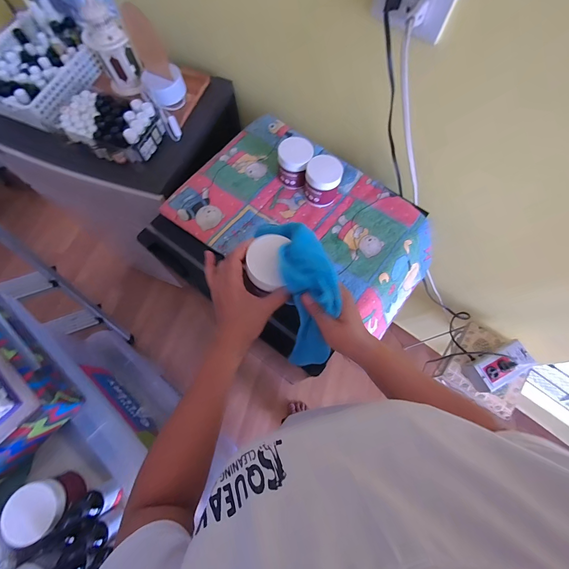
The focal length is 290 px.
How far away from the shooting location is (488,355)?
800 millimetres

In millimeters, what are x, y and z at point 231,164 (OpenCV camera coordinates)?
(-121, -276, 662)

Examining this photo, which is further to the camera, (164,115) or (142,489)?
(164,115)

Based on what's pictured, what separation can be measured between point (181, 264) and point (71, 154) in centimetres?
39.8

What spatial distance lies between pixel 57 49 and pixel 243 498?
103.3 centimetres

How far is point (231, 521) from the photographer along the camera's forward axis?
20.4 centimetres

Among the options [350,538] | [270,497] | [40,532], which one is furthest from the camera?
[40,532]

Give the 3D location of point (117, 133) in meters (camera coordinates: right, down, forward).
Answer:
(-0.355, -0.322, 0.612)

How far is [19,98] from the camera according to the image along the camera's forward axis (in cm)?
67.2

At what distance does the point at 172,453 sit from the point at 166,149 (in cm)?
65.6

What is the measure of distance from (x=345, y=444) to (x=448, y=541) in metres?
0.09

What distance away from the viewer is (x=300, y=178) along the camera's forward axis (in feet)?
1.98

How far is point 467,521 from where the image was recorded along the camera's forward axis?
0.569 feet

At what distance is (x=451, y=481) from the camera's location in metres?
0.20

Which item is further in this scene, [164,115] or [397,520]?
[164,115]

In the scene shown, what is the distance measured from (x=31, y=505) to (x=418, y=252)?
79.4 cm

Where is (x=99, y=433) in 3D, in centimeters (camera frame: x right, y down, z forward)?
(-31.9, 25.7, 49.5)

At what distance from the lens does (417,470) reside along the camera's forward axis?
0.21 metres

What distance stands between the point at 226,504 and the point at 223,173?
60.9 cm

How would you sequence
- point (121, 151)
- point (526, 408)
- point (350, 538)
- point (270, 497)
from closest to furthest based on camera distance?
point (350, 538)
point (270, 497)
point (121, 151)
point (526, 408)

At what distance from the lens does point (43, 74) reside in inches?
27.49

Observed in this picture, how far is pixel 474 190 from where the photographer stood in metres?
0.64

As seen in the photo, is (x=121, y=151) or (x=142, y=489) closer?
(x=142, y=489)
